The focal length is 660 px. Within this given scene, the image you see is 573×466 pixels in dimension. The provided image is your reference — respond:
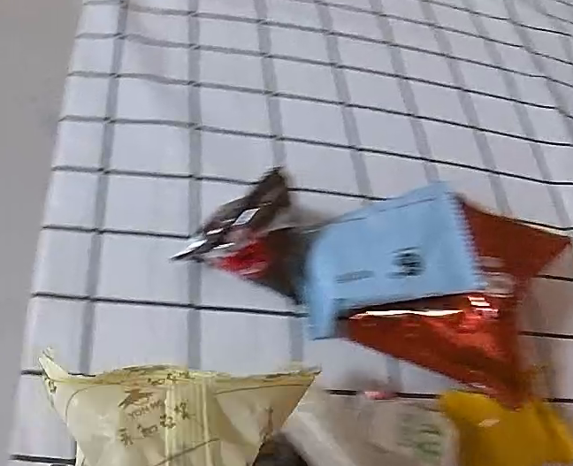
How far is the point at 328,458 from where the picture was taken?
24.9 centimetres

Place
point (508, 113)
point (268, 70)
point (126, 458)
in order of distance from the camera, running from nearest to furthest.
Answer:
point (126, 458) < point (268, 70) < point (508, 113)

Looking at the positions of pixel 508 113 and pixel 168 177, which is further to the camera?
pixel 508 113

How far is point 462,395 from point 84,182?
21.7 cm

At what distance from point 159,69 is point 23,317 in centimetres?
18.7

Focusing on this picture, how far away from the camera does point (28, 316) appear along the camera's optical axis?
0.280 m

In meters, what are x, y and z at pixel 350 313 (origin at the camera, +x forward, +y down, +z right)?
(0.307, 0.037, 0.030)

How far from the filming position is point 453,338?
0.299 m

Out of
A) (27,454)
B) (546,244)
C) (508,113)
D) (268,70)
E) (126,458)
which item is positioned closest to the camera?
(126,458)

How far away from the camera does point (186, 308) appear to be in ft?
0.992

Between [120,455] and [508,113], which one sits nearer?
[120,455]

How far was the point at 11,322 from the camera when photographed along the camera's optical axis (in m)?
0.277

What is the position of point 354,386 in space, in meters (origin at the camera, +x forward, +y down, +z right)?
(0.300, 0.070, 0.032)

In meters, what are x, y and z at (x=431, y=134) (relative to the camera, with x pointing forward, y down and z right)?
(0.422, -0.064, 0.095)

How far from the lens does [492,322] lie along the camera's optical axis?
0.293 meters

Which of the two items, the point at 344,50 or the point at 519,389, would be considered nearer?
the point at 519,389

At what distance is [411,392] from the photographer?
1.004 ft

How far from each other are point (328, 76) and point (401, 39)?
91 mm

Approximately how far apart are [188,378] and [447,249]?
0.191 meters

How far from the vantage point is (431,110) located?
0.437 m

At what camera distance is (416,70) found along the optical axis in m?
0.461

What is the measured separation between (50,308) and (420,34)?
353 mm

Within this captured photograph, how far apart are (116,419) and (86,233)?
0.195 meters
